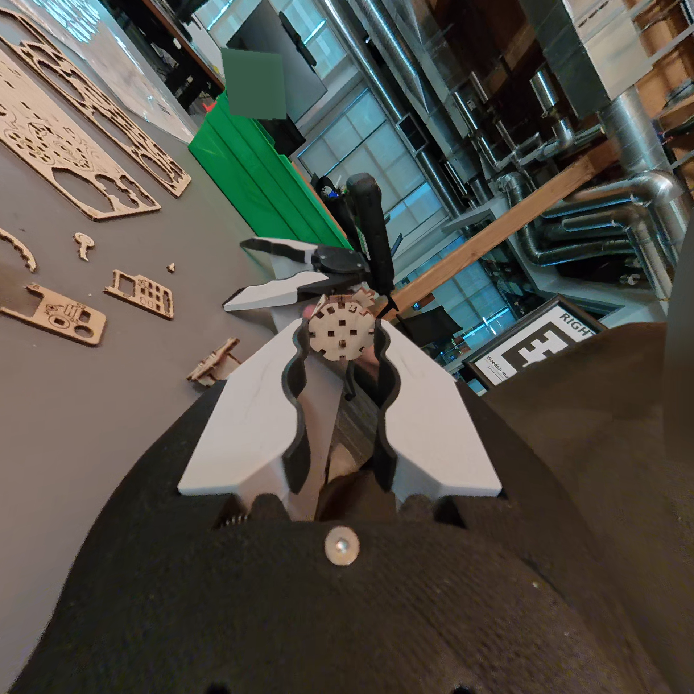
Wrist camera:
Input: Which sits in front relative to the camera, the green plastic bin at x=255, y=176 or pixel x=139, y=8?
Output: the green plastic bin at x=255, y=176
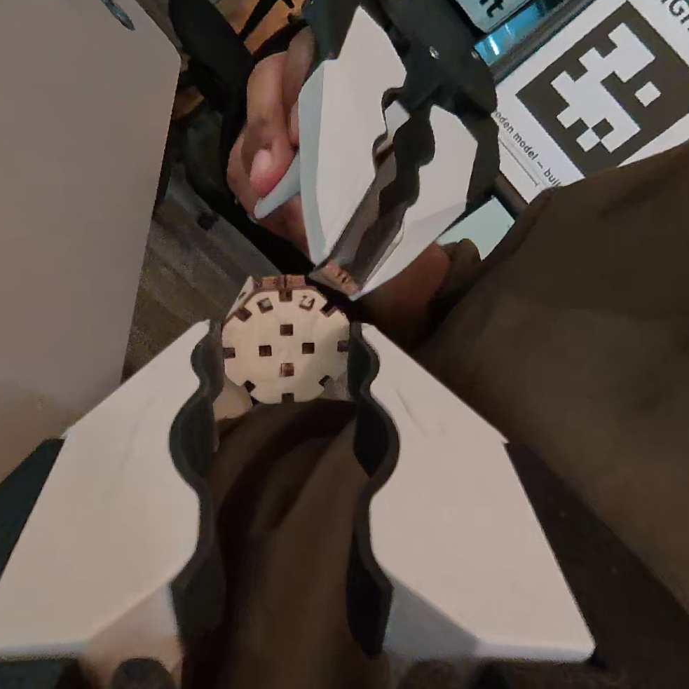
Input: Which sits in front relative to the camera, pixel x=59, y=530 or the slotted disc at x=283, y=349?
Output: pixel x=59, y=530
